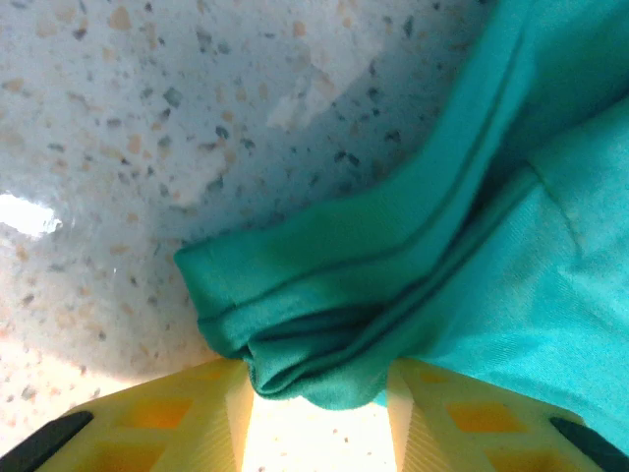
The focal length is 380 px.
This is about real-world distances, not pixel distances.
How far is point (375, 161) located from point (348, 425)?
84 millimetres

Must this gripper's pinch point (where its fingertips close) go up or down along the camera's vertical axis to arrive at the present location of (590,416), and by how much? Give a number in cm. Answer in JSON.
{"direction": "down", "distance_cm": 2.7}

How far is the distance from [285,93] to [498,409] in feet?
0.225

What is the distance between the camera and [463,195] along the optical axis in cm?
7.8

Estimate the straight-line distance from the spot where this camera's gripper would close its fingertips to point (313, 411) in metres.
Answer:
0.025

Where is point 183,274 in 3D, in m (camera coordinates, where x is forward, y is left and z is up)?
(0.078, 0.027, -0.008)

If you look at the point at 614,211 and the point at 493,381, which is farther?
the point at 493,381

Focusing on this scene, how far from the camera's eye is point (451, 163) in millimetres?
76

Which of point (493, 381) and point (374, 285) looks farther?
point (493, 381)

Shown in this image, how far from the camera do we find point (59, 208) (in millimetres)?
69

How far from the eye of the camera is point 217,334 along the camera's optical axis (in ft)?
0.270

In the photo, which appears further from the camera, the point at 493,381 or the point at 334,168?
the point at 493,381

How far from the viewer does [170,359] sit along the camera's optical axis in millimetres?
90

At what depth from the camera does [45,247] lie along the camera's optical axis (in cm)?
7.2

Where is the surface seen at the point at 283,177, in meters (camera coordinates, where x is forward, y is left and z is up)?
(0.077, 0.006, 0.012)

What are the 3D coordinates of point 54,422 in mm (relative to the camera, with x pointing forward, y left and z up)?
(61, 42, -30)

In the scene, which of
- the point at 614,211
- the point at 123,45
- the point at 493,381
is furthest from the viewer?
the point at 493,381

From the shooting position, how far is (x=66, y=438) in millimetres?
57

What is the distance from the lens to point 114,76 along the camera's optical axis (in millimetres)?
62

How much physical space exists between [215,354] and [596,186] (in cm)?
9.2

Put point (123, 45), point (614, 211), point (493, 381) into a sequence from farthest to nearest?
point (493, 381)
point (614, 211)
point (123, 45)

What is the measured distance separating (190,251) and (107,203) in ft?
0.057

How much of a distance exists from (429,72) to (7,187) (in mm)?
80

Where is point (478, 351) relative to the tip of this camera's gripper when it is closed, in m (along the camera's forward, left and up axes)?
(0.005, -0.041, 0.004)

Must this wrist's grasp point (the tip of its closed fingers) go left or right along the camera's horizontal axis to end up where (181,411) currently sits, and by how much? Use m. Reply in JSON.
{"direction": "left", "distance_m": 0.026}

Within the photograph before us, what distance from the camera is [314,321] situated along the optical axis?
8.5 centimetres

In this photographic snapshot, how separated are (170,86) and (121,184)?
20 mm
